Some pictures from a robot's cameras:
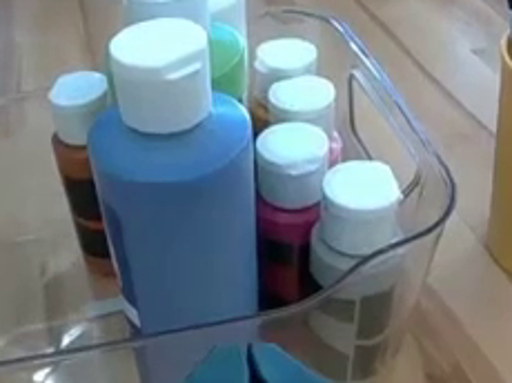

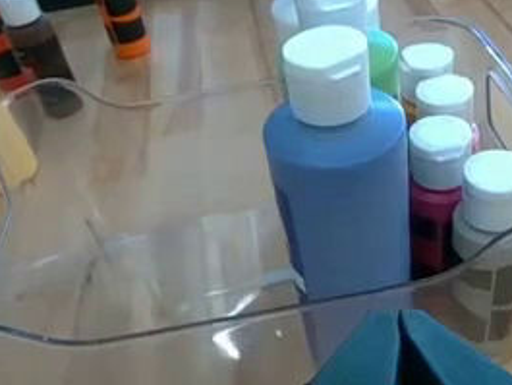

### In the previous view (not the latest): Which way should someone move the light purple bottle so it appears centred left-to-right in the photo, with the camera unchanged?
Right.

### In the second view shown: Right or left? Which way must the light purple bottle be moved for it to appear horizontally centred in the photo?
Left.

